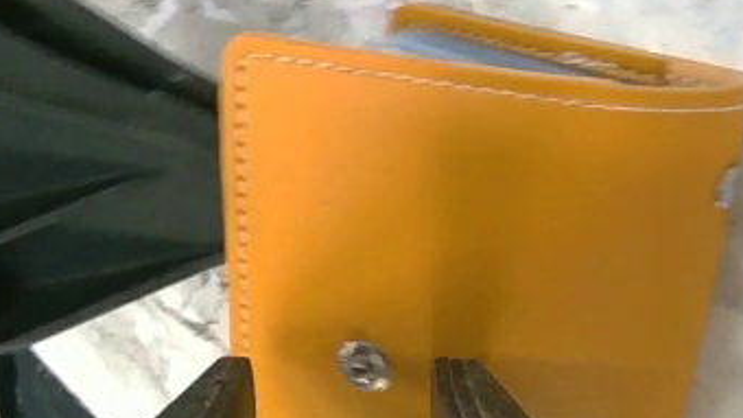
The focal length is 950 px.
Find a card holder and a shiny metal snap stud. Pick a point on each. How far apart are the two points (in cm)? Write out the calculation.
Card holder: pixel (481, 165), depth ~ 13.8 cm
Shiny metal snap stud: pixel (359, 355), depth ~ 15.7 cm
Difference across the image ~ 3.5 cm
Depth difference = 15.7 - 13.8 = 1.9 cm
Total distance = sqrt(difference across the image**2 + depth difference**2) = sqrt(3.5**2 + 1.9**2) = 4.0 cm
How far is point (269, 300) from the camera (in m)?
0.159
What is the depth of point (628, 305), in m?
0.145
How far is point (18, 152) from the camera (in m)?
0.166
